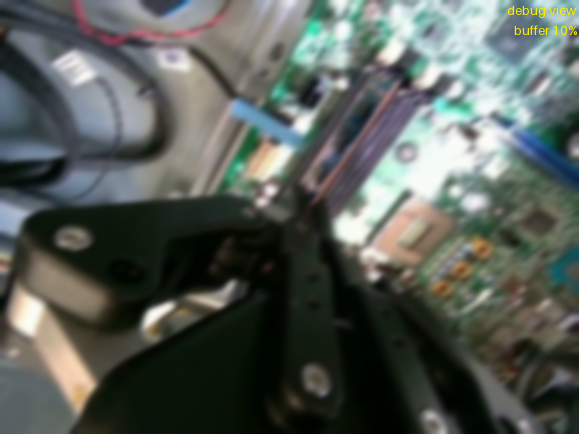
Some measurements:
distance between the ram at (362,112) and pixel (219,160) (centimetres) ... 8.2
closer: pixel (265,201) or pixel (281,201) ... pixel (281,201)
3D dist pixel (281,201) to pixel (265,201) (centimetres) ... 3.7
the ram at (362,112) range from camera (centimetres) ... 17.7
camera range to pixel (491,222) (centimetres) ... 22.4
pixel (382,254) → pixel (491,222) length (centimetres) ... 7.1
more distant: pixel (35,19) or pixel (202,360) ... pixel (35,19)
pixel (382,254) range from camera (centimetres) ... 22.9
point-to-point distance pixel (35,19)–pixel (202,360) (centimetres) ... 14.9
